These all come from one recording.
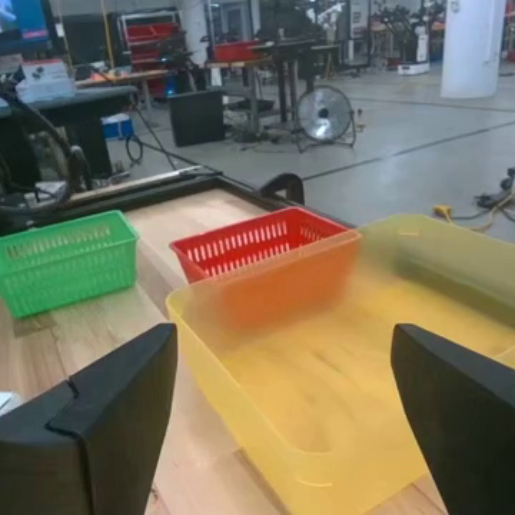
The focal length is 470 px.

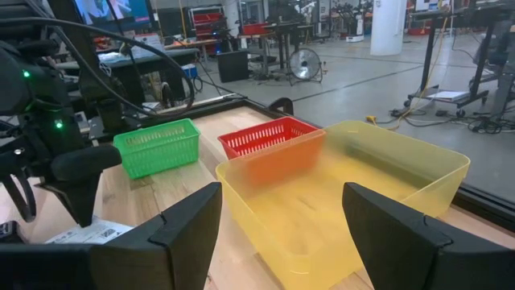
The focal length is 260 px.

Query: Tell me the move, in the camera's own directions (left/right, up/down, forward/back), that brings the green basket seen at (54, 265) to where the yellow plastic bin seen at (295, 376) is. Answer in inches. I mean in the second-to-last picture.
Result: Right: 8.9 in, down: 3.2 in, back: 4.5 in
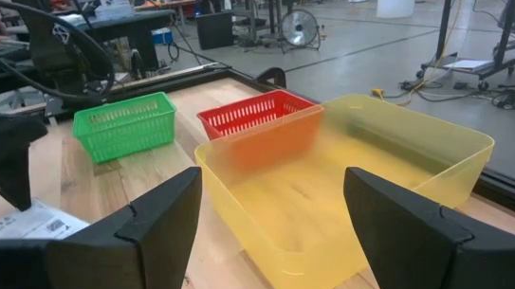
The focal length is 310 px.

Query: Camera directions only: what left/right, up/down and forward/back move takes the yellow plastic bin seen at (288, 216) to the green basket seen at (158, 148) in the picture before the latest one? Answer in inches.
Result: Left: 8.5 in, up: 3.4 in, forward: 4.8 in
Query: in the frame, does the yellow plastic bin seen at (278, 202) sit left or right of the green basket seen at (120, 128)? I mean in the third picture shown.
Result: Right
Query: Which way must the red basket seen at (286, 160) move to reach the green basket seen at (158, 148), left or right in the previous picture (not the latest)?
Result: Left
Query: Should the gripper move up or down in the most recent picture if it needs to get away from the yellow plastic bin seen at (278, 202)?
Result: Up
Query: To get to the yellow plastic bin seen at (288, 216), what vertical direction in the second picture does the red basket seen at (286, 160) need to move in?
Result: Down
